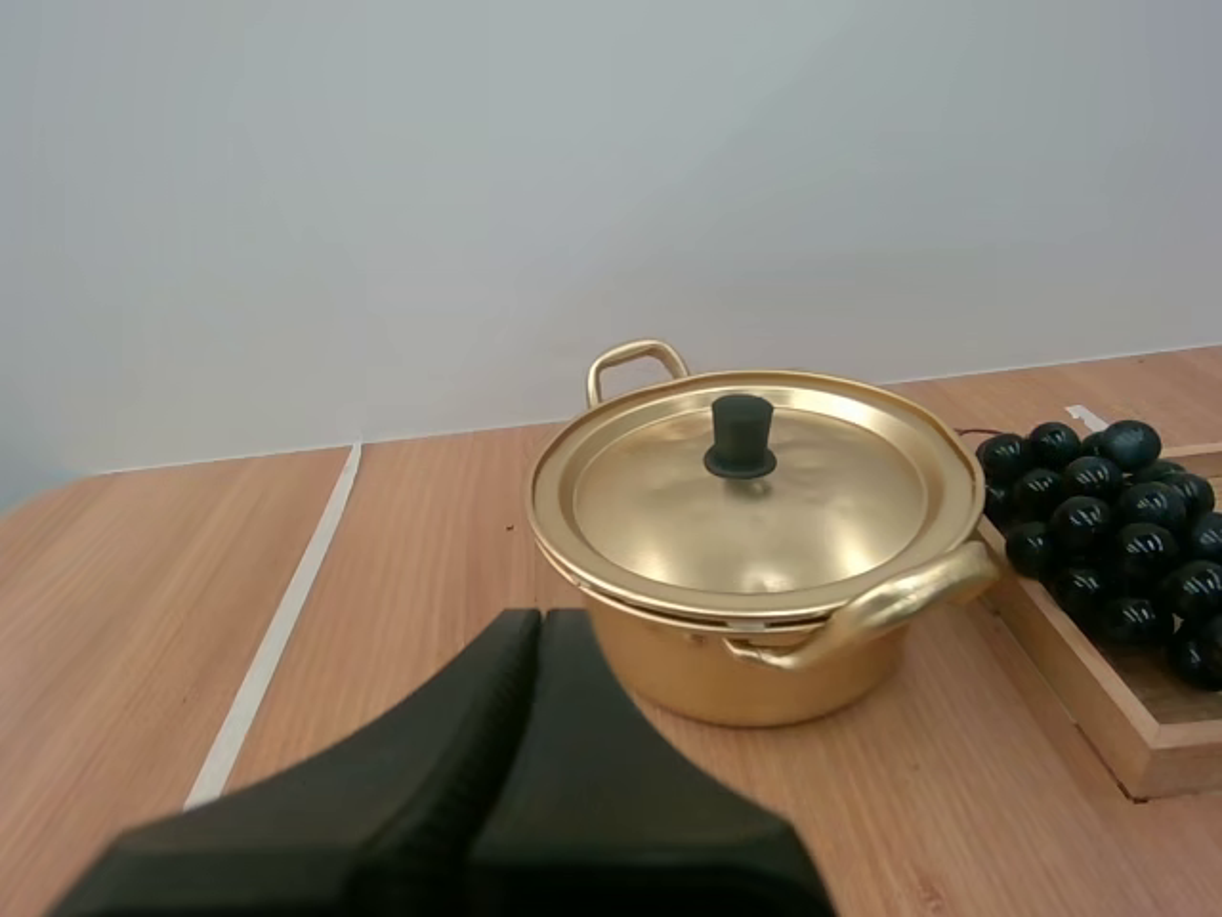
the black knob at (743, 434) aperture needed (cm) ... 2.0
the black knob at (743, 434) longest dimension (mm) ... 32
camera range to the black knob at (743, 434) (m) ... 0.271
